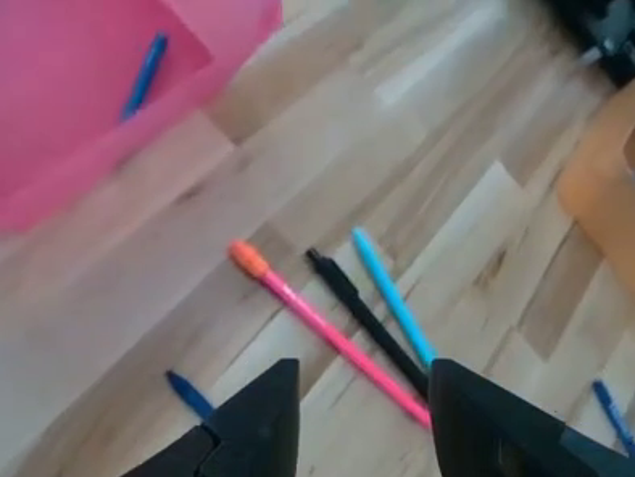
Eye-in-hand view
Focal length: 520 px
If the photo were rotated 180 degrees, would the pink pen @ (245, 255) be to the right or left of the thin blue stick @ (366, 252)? right
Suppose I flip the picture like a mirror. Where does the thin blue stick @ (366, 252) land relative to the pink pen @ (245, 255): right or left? left
